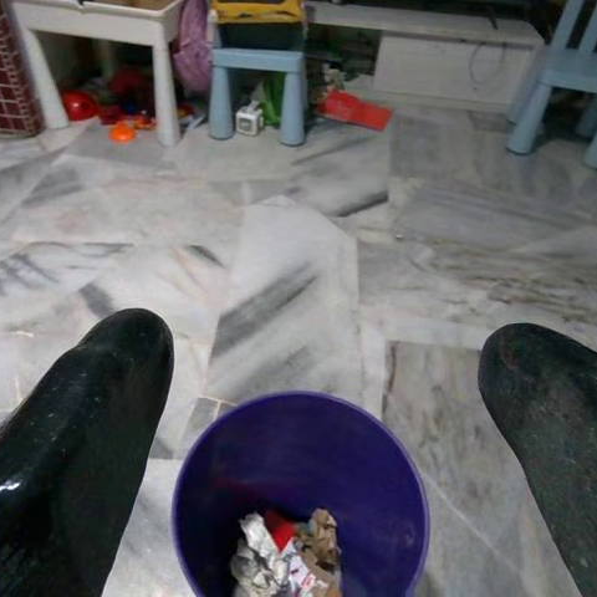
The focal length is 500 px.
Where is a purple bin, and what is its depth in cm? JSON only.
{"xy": [357, 459], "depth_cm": 69.5}
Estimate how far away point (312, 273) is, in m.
1.264
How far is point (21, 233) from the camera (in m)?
1.291
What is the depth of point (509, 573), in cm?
80.4
